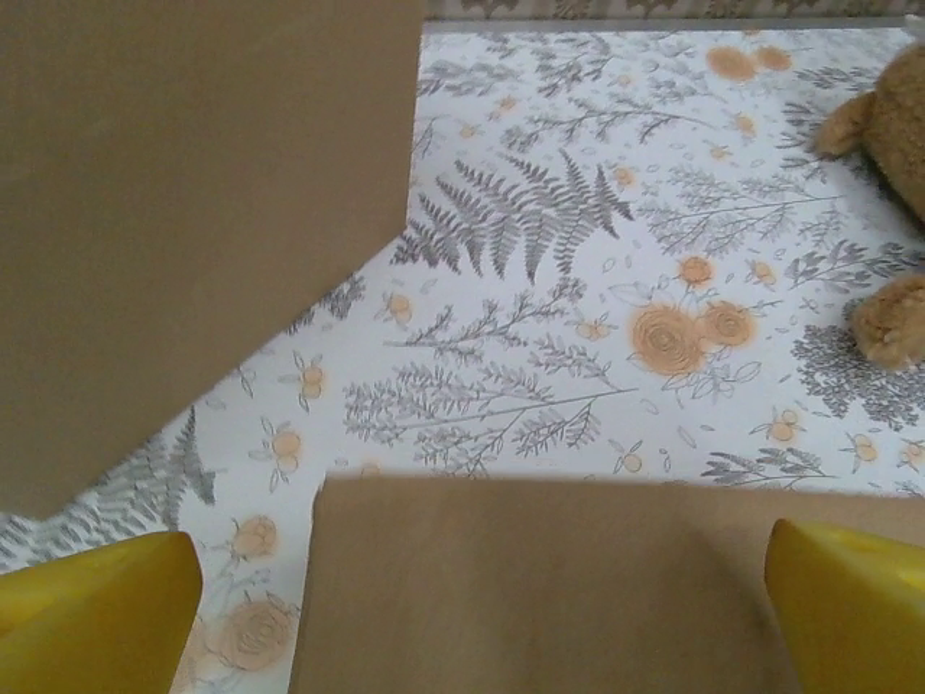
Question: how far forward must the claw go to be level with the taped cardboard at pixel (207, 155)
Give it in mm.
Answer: 115

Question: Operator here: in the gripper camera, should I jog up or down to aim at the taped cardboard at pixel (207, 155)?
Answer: up

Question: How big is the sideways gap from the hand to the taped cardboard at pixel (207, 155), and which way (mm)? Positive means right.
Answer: -84

